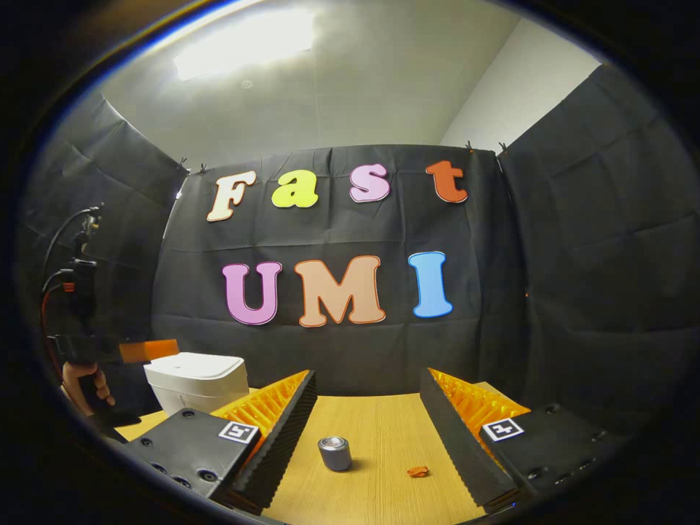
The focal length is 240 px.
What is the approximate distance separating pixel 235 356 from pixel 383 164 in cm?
126.3

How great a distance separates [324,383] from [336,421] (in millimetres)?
255

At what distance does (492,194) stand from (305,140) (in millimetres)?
2197

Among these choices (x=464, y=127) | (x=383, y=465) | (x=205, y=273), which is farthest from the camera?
(x=464, y=127)

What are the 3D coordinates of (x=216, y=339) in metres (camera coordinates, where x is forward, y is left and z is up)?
(0.912, 0.609, -0.375)

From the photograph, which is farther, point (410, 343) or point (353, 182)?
point (353, 182)

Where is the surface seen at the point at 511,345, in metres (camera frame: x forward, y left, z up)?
(0.811, -0.703, -0.394)

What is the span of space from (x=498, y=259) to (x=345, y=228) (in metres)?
0.70

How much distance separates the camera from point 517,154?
937mm

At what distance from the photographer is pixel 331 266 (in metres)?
0.98

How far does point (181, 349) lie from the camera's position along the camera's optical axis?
873 mm

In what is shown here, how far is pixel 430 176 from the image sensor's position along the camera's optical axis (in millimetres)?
1106

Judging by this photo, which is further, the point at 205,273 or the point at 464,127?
the point at 464,127

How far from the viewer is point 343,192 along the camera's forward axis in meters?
1.09

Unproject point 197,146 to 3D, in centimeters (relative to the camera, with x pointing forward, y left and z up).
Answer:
(203.4, 175.8, 157.2)

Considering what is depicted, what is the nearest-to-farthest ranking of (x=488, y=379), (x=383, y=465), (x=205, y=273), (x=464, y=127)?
(x=383, y=465), (x=488, y=379), (x=205, y=273), (x=464, y=127)

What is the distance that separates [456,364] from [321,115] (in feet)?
8.61

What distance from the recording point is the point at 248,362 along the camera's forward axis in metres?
0.89

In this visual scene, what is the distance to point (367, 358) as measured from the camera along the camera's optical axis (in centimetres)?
86.3

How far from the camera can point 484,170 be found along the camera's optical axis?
3.571ft

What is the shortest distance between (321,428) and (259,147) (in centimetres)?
294.3

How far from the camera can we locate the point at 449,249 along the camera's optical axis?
0.97 metres

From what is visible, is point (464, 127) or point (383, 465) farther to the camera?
point (464, 127)
